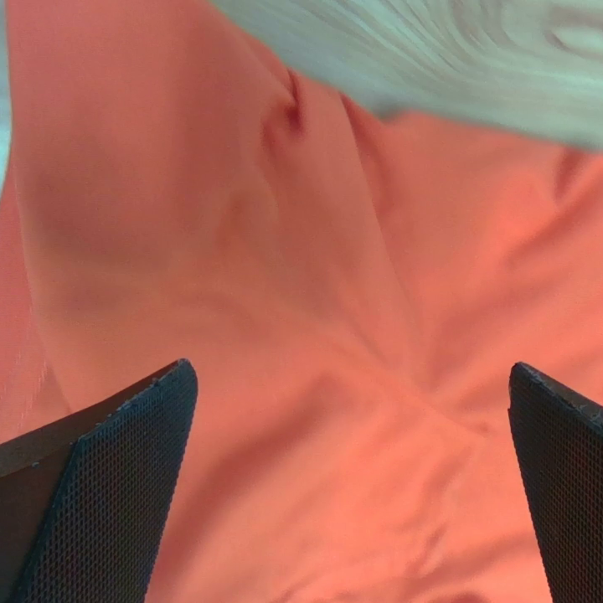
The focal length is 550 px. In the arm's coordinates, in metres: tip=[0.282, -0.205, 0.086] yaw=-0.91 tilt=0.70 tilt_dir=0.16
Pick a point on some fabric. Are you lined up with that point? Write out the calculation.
Fabric: pixel (284, 239)
Where the gripper would land if it went straight down: (279, 304)
Offset right in the picture ≈ 0.002 m
Offset up in the picture ≈ 0.026 m
Picture right, in the arm's axes = (cos(yaw), sin(yaw)) = (cos(-0.91), sin(-0.91)) = (0.614, -0.790)
Picture up, in the arm's axes = (-sin(yaw), cos(yaw)) = (0.790, 0.614)
Move = offset right × picture right + offset up × picture up = 0.002 × (0.614, -0.790) + 0.026 × (0.790, 0.614) = (0.022, 0.014) m
New position = tip + move = (0.282, -0.205) + (0.022, 0.014) = (0.304, -0.191) m
Distance to move = √(0.022² + 0.014²) = 0.026 m
Lined up (within 0.02 m)? 0.026 ≥ 0.02, so no
